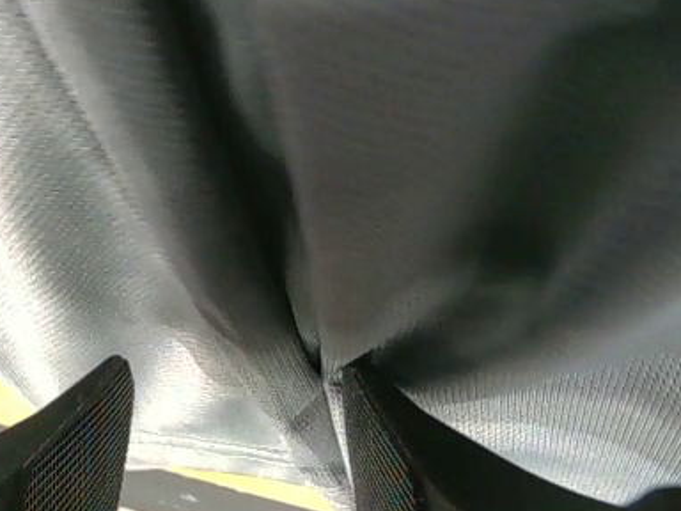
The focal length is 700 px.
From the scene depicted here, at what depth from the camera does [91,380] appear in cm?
12.4

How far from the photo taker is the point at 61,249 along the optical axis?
0.14 metres

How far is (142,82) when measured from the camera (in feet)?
0.34

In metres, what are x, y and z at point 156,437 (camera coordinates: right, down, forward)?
(-0.056, 0.056, 0.207)

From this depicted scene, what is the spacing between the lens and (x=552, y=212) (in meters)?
0.11

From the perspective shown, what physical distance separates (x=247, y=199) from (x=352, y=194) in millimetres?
21

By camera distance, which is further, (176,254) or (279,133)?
(176,254)

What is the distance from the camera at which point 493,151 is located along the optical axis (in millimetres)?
100

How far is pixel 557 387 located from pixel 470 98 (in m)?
0.07

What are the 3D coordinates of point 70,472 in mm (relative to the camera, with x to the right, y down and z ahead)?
(-40, 32, 97)

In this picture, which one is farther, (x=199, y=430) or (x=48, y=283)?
(x=199, y=430)

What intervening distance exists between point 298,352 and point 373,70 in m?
0.08

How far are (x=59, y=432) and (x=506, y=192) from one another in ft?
0.24

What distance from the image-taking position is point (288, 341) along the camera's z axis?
0.503ft

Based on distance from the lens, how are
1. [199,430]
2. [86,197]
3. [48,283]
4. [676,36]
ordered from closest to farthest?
[676,36]
[86,197]
[48,283]
[199,430]

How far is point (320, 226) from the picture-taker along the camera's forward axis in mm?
117

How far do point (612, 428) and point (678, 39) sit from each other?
0.09 metres

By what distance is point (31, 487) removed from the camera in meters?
0.08

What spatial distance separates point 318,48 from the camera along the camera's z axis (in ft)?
0.29

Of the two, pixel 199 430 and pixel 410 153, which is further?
pixel 199 430

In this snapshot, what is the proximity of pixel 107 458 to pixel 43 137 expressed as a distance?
2.32 inches

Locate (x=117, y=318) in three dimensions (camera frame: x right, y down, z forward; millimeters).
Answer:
(-54, 15, 165)

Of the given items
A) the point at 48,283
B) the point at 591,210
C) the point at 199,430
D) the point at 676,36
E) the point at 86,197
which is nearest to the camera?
the point at 676,36
